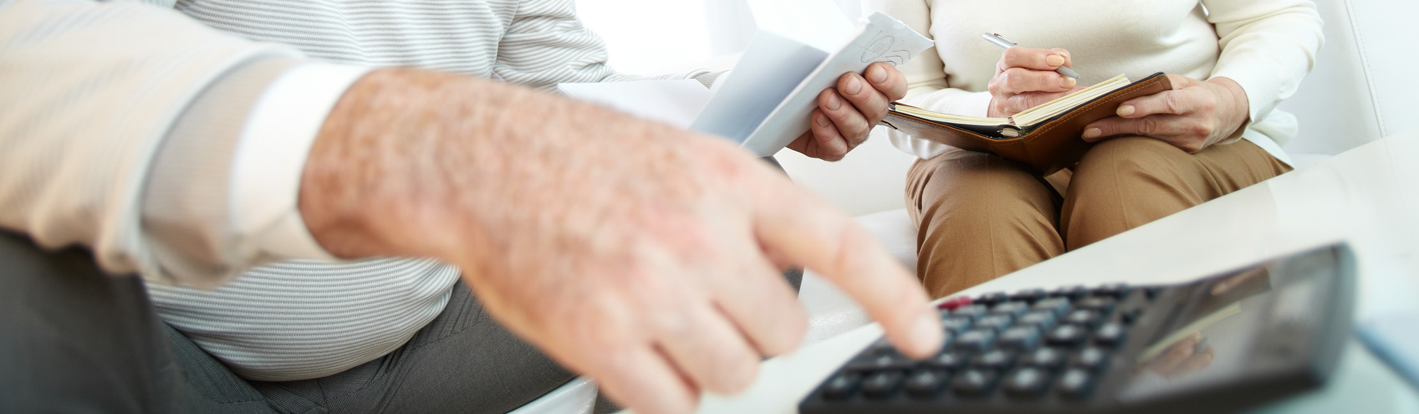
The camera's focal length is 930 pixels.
Input: What's the depth of the brown leather cover at (x=1042, y=138) in this frame?
Output: Somewhere near 95.7 centimetres.
Input: What's the depth of the silver pen at (x=1011, y=44) in this frame?
Output: Somewhere near 114.6 centimetres.
Input: What's the depth of the sleeve cuff at (x=282, y=161) in this frame?
Output: Somewhere near 41.4 centimetres.
Input: What's the depth of the tan khaki trousers at (x=1046, y=221) in this frame?
Output: Somewhere near 98.7 centimetres.
